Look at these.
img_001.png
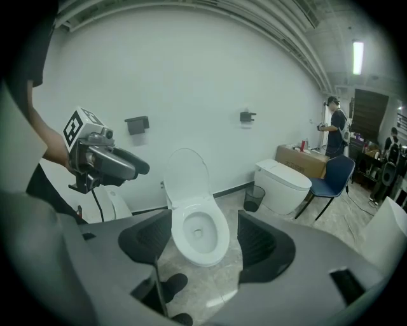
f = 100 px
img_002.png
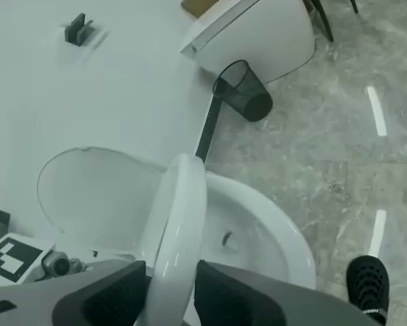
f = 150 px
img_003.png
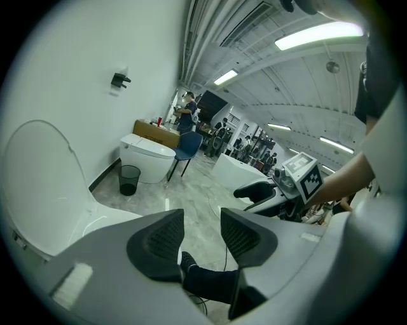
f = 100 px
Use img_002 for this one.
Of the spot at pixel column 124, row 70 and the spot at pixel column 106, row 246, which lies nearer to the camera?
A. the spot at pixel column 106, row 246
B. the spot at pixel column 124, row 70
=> A.
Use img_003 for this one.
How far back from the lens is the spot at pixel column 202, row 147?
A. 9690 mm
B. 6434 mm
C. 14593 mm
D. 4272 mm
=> D.
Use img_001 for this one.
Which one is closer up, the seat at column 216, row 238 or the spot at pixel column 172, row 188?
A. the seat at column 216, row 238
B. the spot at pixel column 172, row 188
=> A.
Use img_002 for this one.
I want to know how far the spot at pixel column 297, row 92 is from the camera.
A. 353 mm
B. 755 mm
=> B.
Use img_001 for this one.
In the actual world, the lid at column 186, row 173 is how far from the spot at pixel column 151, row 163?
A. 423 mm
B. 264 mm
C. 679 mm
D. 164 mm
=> A.
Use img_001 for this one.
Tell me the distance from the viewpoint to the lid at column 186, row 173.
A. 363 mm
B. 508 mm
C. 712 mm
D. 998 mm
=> C.
